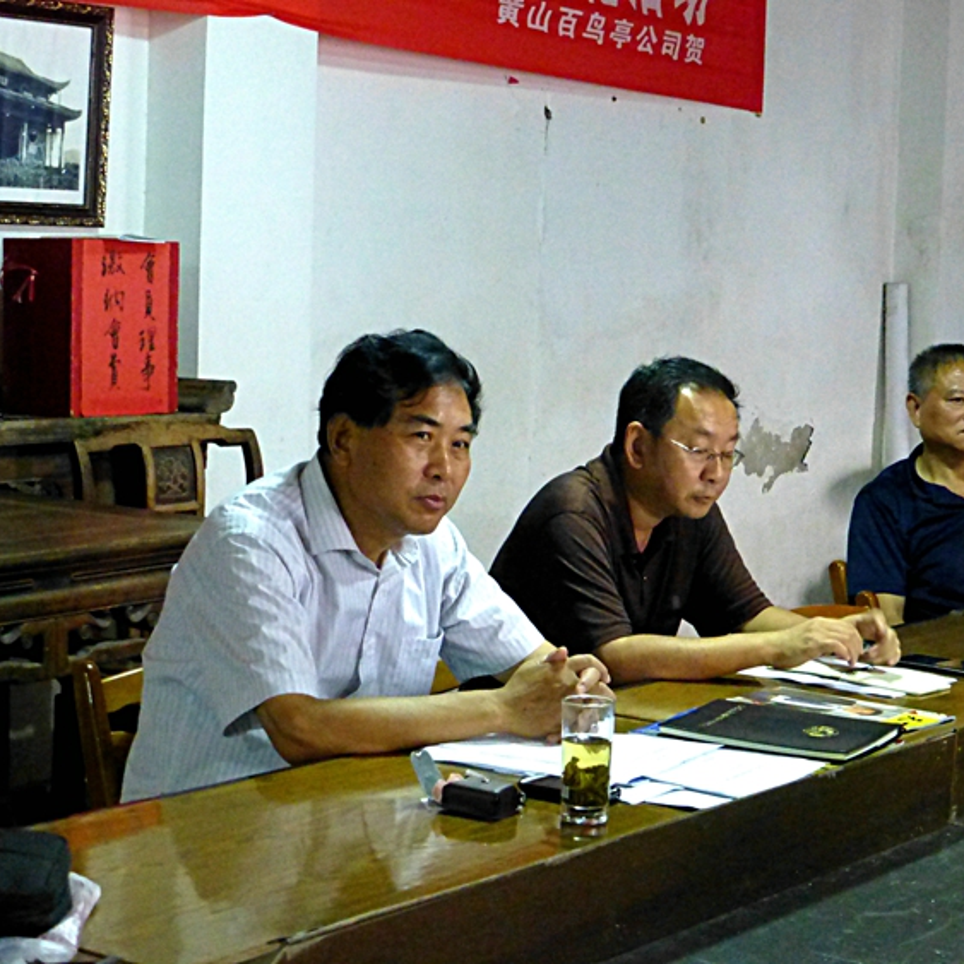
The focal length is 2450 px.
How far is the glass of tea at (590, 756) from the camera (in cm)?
265.1
